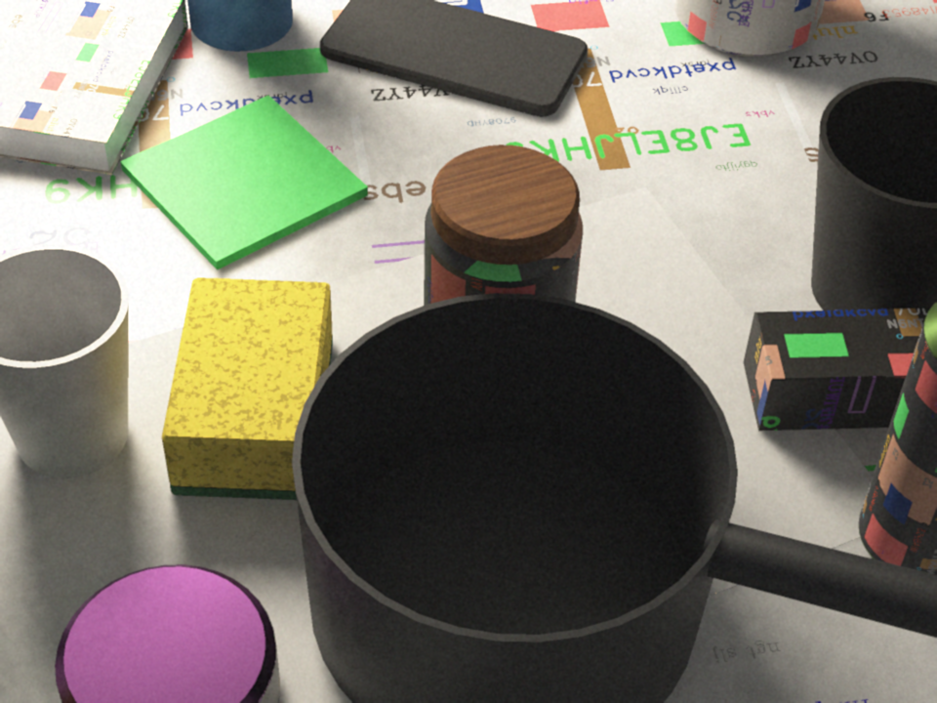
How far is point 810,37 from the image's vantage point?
965 millimetres

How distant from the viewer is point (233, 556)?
0.717 metres

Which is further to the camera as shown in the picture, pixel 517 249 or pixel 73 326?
pixel 73 326

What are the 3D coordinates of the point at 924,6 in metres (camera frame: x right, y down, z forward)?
(0.274, -0.207, 1.000)

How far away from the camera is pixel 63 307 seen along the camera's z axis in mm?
738

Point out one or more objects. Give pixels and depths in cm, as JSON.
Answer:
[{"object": "cup", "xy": [866, 222], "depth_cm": 75.5}, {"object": "sponge", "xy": [244, 385], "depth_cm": 72.9}]

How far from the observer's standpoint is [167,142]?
88.8 cm

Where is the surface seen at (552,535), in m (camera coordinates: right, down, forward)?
(0.037, 0.080, 0.724)

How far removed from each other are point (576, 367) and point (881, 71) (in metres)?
0.350

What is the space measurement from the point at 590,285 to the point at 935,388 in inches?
9.21

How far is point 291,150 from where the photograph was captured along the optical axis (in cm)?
88.6

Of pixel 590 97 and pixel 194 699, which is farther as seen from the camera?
pixel 590 97

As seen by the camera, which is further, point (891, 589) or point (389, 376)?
point (389, 376)

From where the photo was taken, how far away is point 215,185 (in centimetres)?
86.6

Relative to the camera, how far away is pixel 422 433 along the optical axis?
2.429 ft

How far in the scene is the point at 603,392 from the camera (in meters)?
0.717

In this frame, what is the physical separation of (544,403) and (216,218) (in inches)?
8.55

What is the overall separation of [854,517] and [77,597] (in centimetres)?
33.9
